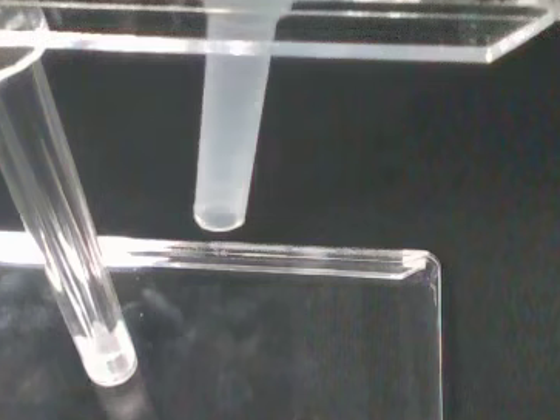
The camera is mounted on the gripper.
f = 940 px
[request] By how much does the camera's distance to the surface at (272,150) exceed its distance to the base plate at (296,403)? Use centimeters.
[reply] 6.5 centimeters
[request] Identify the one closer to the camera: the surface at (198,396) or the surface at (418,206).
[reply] The surface at (198,396)
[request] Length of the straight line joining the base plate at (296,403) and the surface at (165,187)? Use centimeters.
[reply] 9.9 centimeters
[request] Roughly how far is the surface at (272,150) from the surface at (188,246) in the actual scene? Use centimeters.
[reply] 5.2 centimeters
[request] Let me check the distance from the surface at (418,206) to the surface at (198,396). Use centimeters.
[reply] 10.3 centimeters
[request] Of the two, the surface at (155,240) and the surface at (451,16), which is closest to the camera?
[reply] The surface at (451,16)
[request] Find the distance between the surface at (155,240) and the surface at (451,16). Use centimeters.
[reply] 20.7 centimeters
